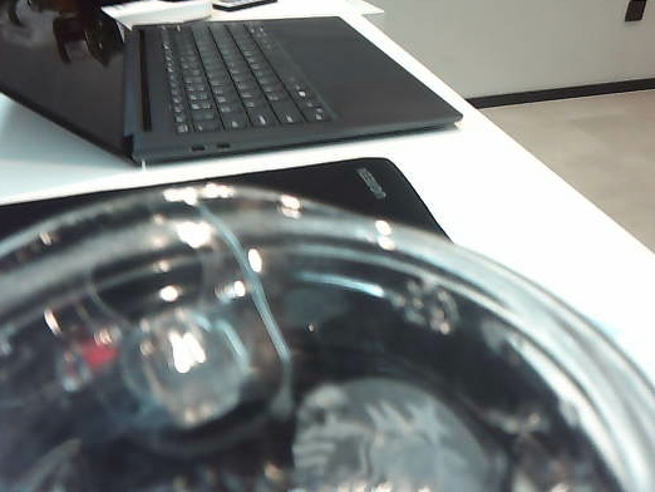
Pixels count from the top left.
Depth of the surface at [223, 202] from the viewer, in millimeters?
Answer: About 308 mm.
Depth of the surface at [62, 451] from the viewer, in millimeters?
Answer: About 182 mm.
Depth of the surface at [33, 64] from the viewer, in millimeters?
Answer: About 349 mm.
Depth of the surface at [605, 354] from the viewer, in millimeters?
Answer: About 215 mm.
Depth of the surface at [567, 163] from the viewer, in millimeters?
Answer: About 1892 mm.
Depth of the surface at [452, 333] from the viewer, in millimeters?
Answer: About 225 mm.
